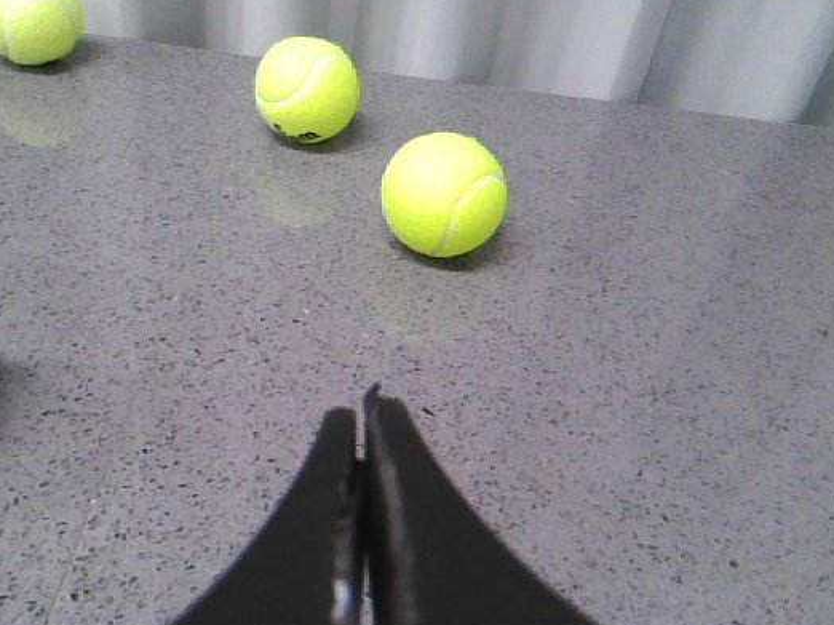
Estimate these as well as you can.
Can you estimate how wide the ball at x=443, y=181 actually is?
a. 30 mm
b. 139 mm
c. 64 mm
c.
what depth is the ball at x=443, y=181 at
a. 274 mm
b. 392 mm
b.
